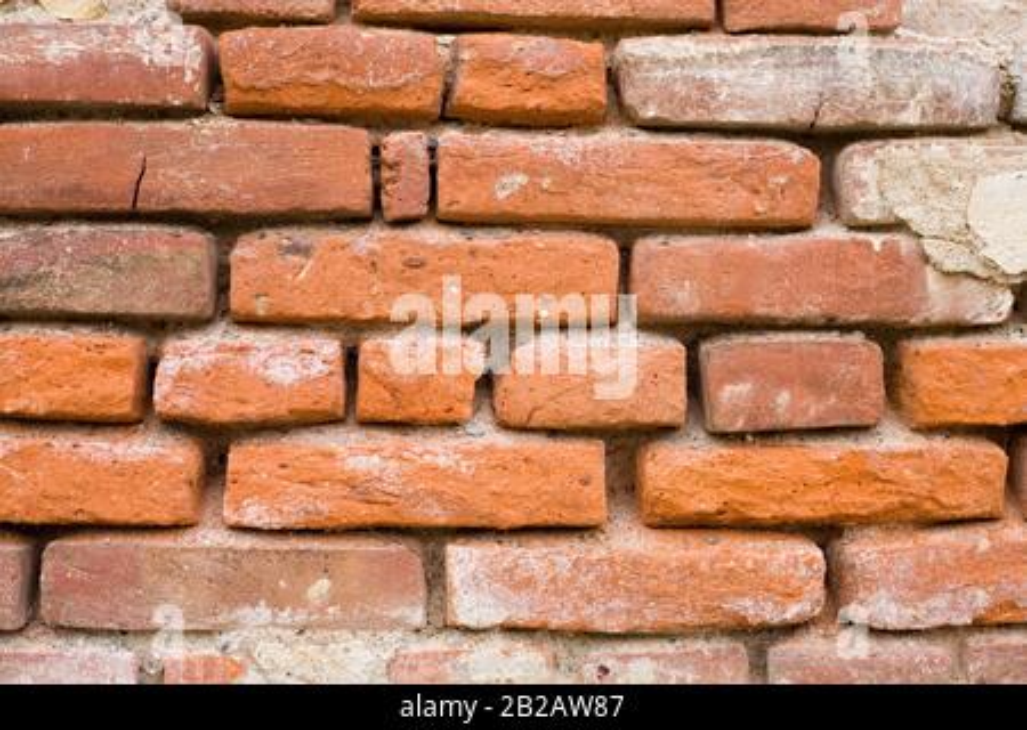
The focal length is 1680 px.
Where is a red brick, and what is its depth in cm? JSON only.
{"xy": [409, 268], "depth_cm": 108.2}
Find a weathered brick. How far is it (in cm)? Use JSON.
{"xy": [809, 83], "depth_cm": 110.2}
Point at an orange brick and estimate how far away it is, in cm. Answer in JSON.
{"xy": [626, 179], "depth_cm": 108.9}
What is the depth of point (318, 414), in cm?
108.2
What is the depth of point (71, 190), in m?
1.076
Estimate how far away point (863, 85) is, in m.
1.106
